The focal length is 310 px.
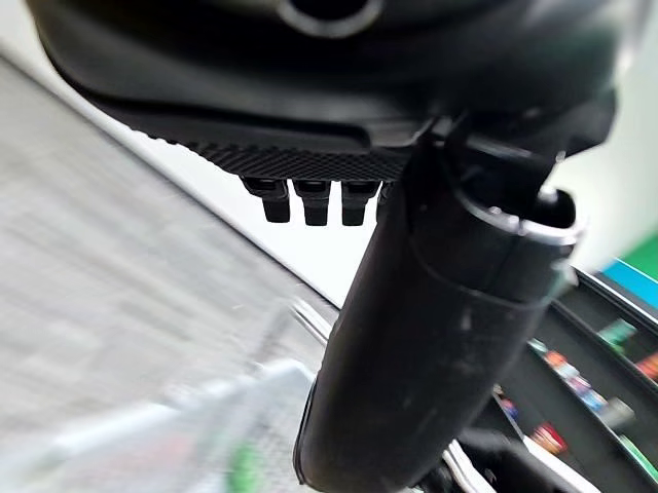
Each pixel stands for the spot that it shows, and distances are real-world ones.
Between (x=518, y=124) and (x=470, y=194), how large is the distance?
0.040 feet

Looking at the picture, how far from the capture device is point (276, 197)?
130 mm

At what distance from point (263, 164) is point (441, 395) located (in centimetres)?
6.7

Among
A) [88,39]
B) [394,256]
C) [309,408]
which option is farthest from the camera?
[309,408]

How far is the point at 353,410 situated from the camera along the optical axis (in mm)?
80

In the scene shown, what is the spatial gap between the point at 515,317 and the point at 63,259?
115.1 centimetres

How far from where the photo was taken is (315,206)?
0.140m

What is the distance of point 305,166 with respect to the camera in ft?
0.242

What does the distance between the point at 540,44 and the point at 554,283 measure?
0.130 feet

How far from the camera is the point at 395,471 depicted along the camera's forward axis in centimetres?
8.9

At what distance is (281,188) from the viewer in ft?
0.402

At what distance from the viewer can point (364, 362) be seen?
0.072 m

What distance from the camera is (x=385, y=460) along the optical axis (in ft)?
0.285

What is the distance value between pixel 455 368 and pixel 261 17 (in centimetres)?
6.9

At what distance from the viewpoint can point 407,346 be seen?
0.066 metres

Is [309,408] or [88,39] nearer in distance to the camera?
[88,39]

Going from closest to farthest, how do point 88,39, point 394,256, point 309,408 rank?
point 88,39, point 394,256, point 309,408

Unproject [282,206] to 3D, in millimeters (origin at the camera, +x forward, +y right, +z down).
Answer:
(137, -28, -24)

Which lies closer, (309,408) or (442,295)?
(442,295)

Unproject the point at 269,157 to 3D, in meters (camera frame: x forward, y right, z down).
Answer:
(0.067, -0.016, -0.022)

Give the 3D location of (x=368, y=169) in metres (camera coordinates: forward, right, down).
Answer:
(0.071, 0.005, -0.021)

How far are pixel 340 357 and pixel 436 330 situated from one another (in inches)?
1.02
